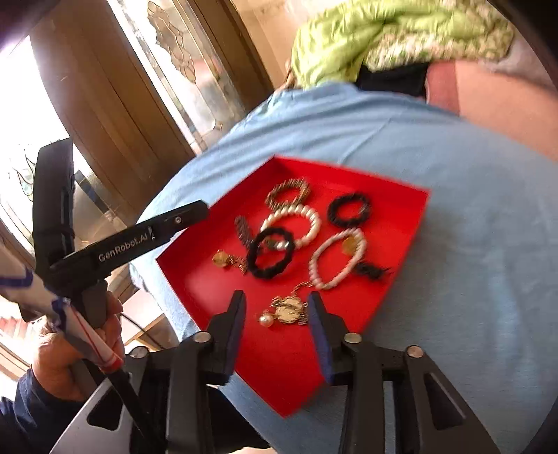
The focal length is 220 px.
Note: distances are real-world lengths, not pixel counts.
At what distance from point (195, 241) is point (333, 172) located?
202mm

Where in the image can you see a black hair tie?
[270, 255]

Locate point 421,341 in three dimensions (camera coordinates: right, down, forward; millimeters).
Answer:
(113, 78, 124)

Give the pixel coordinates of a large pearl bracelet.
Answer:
(300, 224)

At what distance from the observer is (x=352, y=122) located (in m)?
0.394

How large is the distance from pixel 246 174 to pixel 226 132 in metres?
0.754

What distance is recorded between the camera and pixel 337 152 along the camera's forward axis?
33.2 centimetres

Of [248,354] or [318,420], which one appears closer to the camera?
[318,420]

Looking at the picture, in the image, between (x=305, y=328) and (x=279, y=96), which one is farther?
(x=279, y=96)

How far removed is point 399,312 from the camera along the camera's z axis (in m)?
0.147

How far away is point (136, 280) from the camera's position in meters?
0.409

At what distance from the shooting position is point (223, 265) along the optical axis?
0.237 meters

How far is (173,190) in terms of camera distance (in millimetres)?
442

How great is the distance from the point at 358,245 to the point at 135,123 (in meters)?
0.942

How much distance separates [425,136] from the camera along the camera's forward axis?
296mm

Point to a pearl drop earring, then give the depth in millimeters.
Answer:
(267, 320), 175 millimeters

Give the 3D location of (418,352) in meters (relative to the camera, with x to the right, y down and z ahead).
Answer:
(0.059, 0.046, 0.065)

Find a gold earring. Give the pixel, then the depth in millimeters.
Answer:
[289,309], 178 millimeters

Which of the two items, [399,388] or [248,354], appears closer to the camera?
[399,388]

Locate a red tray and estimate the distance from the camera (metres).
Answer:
(206,279), 0.237 metres

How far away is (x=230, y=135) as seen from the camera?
0.560 meters

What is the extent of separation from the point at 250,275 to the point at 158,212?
1.042 feet
